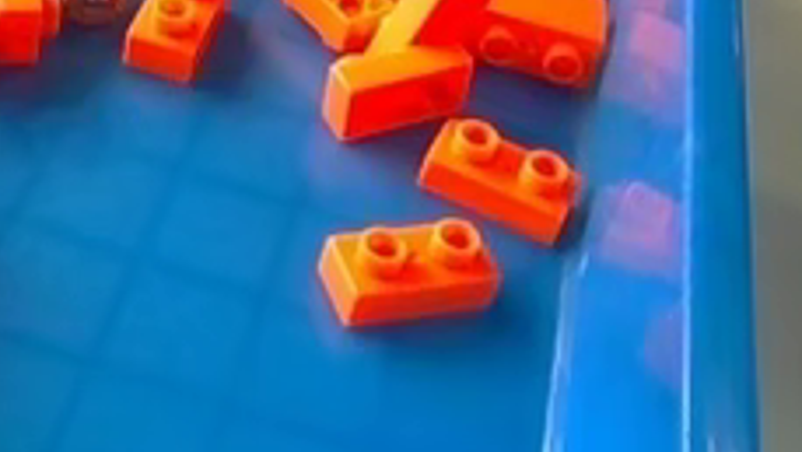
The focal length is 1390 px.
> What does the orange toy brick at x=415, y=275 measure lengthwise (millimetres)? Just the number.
32
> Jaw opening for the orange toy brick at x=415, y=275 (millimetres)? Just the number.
17
